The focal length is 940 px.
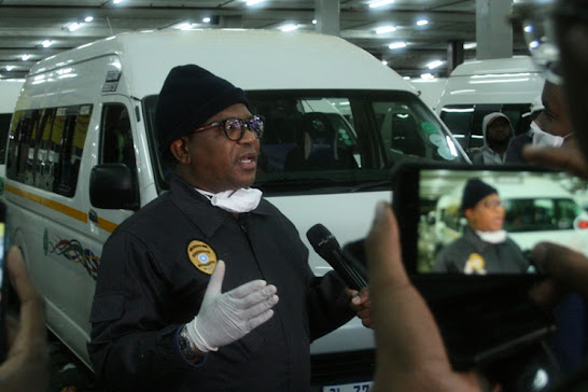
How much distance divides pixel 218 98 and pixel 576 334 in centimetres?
166

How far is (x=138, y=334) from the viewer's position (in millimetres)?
2776

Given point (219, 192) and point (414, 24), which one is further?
point (414, 24)

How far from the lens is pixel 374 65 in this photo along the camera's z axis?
6.04 m

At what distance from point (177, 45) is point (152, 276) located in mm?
2974

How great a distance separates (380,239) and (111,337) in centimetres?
191

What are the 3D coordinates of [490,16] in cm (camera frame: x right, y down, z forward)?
(304, -277, 1456)

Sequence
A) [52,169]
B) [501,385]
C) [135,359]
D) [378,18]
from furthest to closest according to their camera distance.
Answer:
[378,18] → [52,169] → [135,359] → [501,385]

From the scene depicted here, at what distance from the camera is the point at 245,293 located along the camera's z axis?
2.51 meters

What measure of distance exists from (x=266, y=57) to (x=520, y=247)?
4.56 metres

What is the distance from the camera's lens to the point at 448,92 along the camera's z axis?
547 inches

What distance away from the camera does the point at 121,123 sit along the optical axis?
18.1 feet

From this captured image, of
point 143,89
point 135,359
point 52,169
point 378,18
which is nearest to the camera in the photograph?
point 135,359

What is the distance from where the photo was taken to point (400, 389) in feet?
3.22

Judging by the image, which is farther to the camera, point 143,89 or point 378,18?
point 378,18

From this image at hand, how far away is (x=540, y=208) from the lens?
1.29 meters

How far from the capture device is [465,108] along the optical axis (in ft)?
44.1

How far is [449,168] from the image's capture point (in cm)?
126

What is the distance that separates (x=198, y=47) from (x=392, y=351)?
4.78 metres

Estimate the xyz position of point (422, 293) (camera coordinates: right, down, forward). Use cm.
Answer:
(15, 11, 110)

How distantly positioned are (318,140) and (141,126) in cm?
103

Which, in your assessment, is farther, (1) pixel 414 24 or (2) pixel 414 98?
(1) pixel 414 24

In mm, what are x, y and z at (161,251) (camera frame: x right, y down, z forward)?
(-412, 172, 2894)
